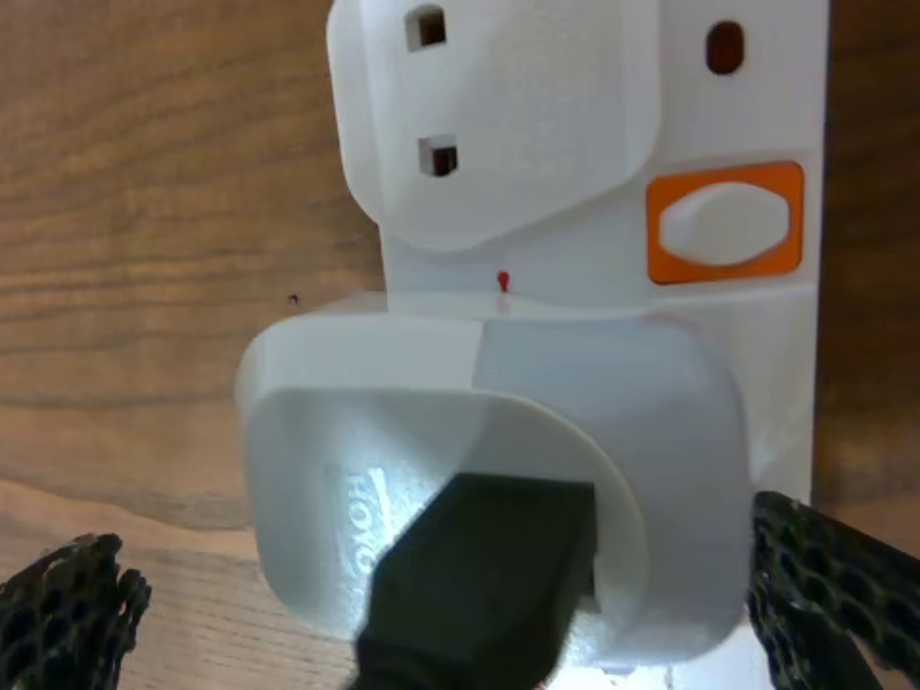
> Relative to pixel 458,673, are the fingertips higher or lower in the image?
The fingertips are higher in the image.
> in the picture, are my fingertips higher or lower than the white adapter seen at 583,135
The fingertips are lower in the picture.
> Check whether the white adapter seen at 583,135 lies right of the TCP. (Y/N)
Y
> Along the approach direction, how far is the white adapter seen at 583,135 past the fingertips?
It's 1.7 cm.
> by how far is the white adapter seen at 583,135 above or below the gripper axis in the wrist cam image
Target offset 6.2 cm up.
